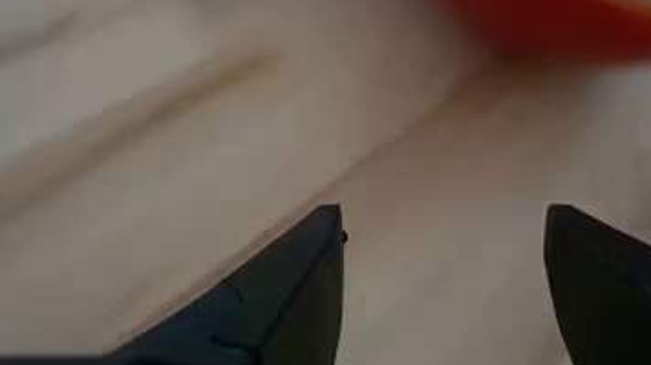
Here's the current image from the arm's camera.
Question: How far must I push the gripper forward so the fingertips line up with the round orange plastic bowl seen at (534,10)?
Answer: 20.1 cm

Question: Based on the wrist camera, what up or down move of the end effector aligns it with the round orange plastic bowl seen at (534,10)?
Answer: Up 0.9 cm

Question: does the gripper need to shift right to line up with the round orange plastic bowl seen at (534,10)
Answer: Yes

